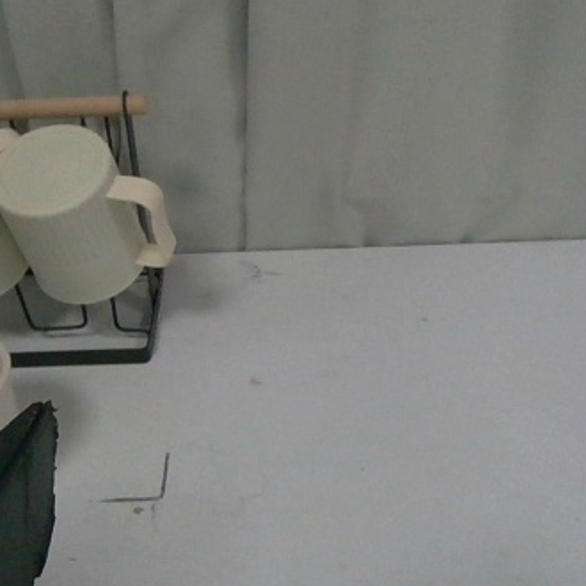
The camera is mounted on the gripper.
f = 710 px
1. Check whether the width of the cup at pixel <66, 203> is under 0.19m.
Yes.
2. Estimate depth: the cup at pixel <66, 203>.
Approximately 41.2cm.
